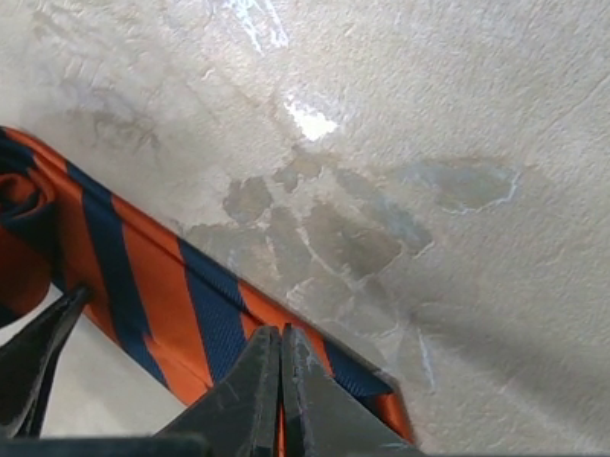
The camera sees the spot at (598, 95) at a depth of 13 centimeters.
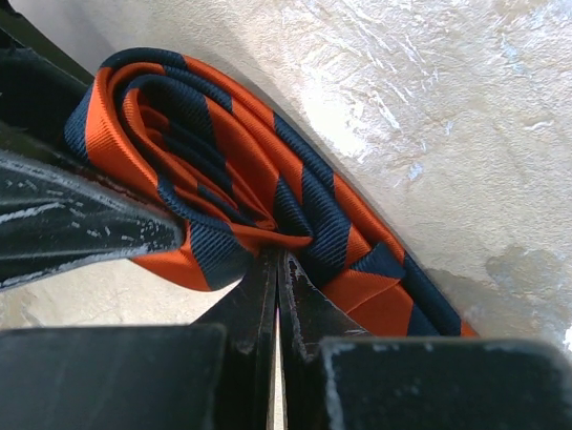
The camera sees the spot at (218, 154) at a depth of 14 centimeters.
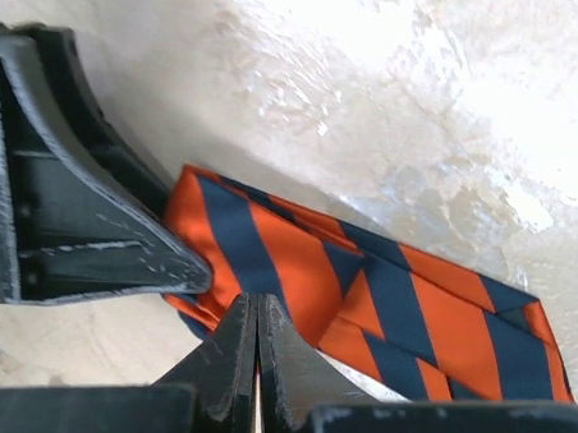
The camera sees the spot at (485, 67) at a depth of 21 centimeters.
